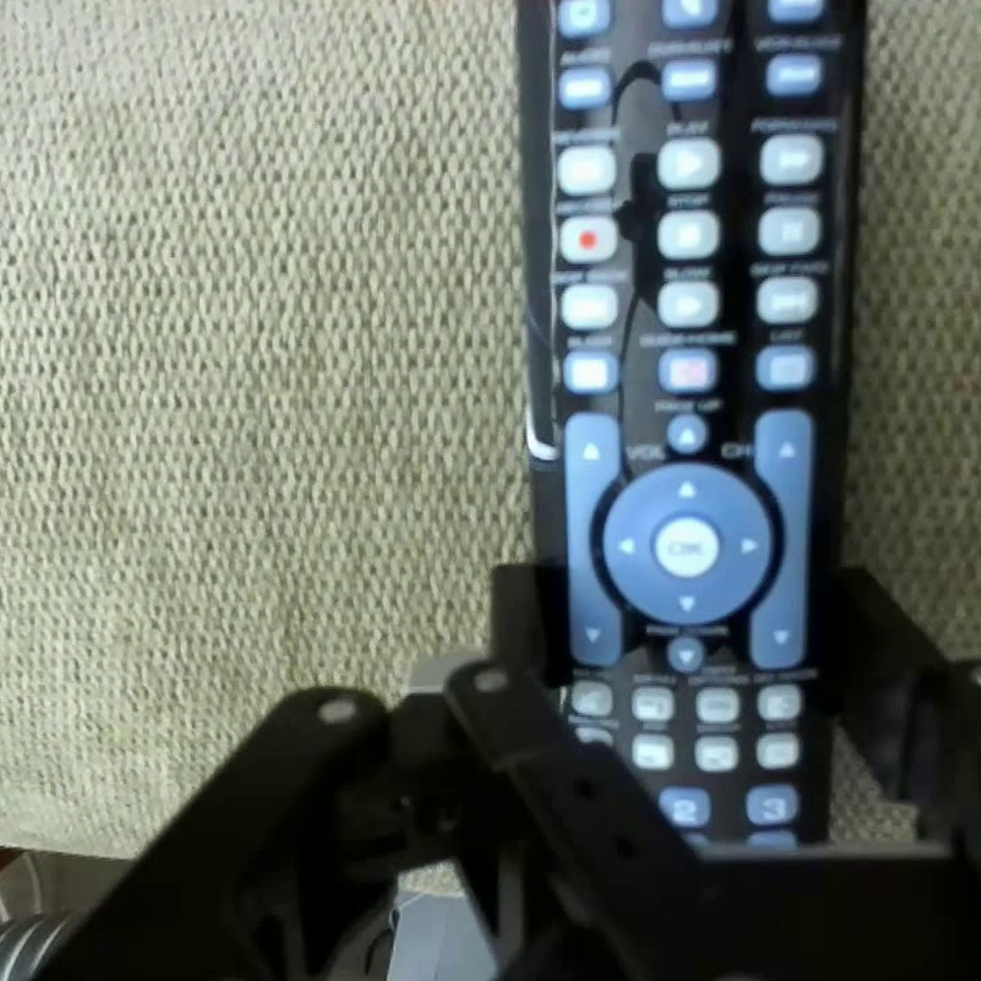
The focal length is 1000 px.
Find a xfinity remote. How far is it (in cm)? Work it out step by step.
Position in the image: (688, 93)
Opposite edges: (527, 423), (845, 423)
Apparent size = 845 - 527 = 318 px
True size ≈ 4.9 cm
Distance = focal length * true size / apparent size = 1000 * 4.9 / 318 = 15.4 cm
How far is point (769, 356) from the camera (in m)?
0.152
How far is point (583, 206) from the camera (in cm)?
15.0
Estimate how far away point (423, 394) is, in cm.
18.6
